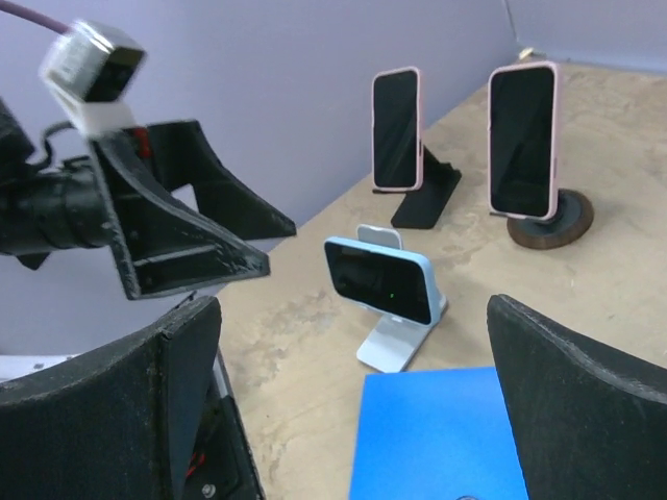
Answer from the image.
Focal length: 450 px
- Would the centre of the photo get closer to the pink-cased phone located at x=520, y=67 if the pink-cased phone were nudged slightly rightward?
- no
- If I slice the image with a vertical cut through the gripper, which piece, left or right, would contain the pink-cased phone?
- right
